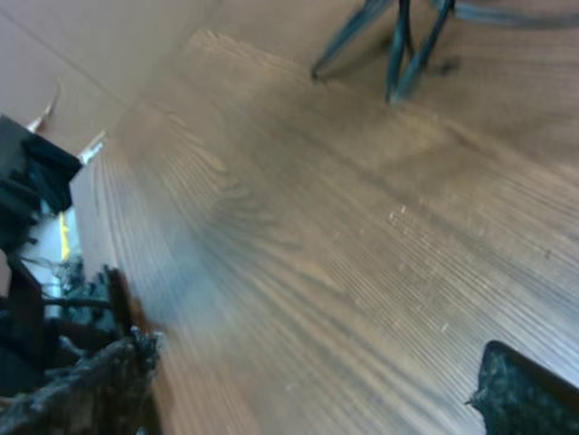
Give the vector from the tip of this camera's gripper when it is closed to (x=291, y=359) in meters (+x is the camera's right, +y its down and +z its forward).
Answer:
(-0.005, 0.077, 0.214)

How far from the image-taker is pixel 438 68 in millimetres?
356

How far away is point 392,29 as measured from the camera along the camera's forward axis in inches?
16.79

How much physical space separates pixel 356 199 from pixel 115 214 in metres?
0.45

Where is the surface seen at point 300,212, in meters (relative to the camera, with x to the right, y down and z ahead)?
(0.012, -0.005, 0.379)

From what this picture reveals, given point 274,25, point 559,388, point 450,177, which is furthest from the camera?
point 274,25

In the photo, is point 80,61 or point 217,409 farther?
point 80,61

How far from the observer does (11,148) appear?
3.15 metres

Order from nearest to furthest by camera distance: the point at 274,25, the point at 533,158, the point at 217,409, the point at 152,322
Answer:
the point at 533,158, the point at 217,409, the point at 152,322, the point at 274,25

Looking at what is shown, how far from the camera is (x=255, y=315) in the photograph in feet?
1.16

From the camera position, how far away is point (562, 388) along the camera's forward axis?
0.07 m

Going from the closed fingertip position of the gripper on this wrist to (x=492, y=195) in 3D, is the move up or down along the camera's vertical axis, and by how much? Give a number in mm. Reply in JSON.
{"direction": "up", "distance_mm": 50}

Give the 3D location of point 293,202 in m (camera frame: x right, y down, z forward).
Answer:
(0.005, -0.015, 0.392)

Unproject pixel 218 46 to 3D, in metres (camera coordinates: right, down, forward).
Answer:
(-0.126, -0.308, 0.714)

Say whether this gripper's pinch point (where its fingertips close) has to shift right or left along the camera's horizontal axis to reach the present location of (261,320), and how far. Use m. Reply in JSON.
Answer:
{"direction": "left", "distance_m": 0.031}

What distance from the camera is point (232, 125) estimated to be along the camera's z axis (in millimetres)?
543

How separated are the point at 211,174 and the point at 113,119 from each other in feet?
1.48

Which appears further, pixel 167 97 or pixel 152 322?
pixel 167 97

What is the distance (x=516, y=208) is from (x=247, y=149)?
12.72 inches

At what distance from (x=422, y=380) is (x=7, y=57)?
2.773 feet

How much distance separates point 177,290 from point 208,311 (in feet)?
0.21

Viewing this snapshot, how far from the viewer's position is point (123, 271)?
1.757 ft

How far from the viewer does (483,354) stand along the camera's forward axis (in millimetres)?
226

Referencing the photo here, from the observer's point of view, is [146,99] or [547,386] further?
[146,99]

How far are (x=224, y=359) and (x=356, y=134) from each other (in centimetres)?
24.3

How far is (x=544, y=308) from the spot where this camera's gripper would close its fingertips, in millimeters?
187

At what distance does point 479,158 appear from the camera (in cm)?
28.6
